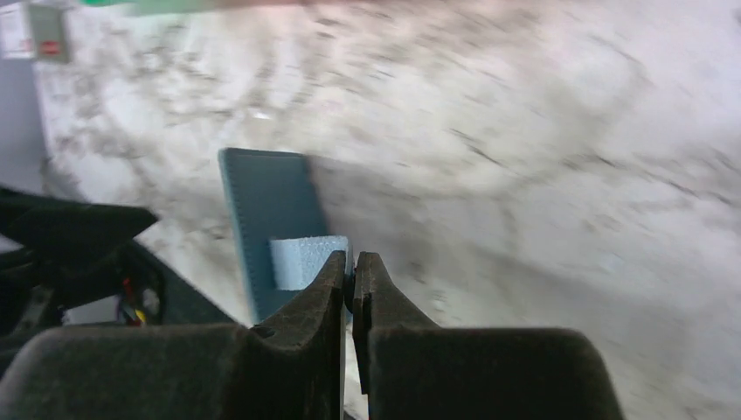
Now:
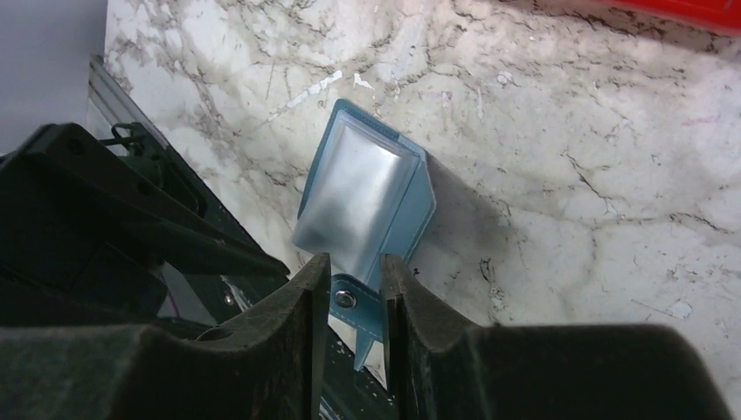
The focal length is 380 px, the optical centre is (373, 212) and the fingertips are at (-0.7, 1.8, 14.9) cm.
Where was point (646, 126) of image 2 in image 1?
[513, 78]
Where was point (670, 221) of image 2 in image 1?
[569, 170]
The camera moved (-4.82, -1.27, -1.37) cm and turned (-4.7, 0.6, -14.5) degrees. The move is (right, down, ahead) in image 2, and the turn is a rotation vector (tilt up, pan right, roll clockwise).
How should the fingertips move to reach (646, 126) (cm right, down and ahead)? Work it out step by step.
Match in image 1: (513, 78)
Lens distortion: small
Without the rotation = (513, 78) rotated by (4.7, -0.6, 14.5) degrees = (546, 83)
Shift in x = 546 - 646 = -100 px
Pixels from centre = 546 - 373 = 173 px
Depth = (focal length × move right - pixels from centre × move ahead) / shift = (380 × (-4.82) - 173 × (-1.37)) / (-100) = (-1831.6 - (-237.01)) / (-100) = -1594.59 / (-100) = 15.9 cm
Right of the camera ≈ 11.6 cm
Down from the camera ≈ -3.7 cm
From the fingertips = (right, down, depth) - fingertips = (11.6, -3.7, 15.9) - (-0.7, 1.8, 14.9) = (12.3, -5.5, 1.0) cm
If I closed now, would that point be between the fingertips? no
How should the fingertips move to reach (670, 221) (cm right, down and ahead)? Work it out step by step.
Match in image 1: (569, 170)
Lens distortion: small
Without the rotation = (569, 170) rotated by (4.7, -0.6, 14.5) degrees = (574, 189)
Shift in x = 574 - 670 = -96 px
Pixels from centre = 574 - 373 = 201 px
Depth = (focal length × move right - pixels from centre × move ahead) / shift = (380 × (-4.82) - 201 × (-1.37)) / (-96) = (-1831.6 - (-275.37)) / (-96) = -1556.23 / (-96) = 16.2 cm
Right of the camera ≈ 12.9 cm
Down from the camera ≈ 0.4 cm
From the fingertips = (right, down, depth) - fingertips = (12.9, 0.4, 16.2) - (-0.7, 1.8, 14.9) = (13.6, -1.4, 1.3) cm
If I closed now, would that point be between the fingertips? no
